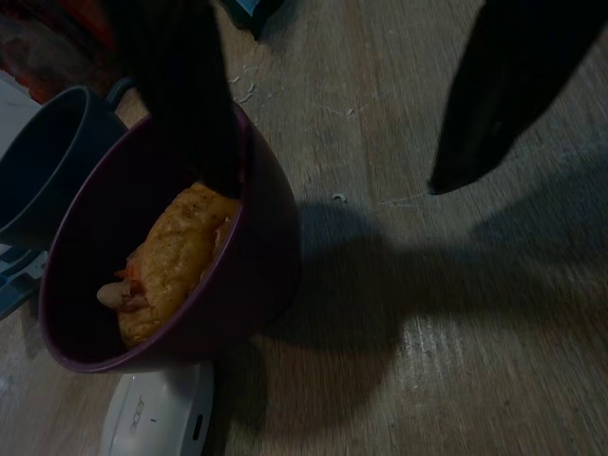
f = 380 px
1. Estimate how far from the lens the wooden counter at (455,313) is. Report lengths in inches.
Looks like 4.5 in.
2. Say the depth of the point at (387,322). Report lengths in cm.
Its depth is about 12.6 cm.
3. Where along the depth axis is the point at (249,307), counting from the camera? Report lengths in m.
Somewhere near 0.122 m.
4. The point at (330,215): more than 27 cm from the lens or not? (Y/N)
N
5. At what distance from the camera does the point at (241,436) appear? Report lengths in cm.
Estimated at 14.1 cm.
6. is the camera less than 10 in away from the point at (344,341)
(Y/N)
Y
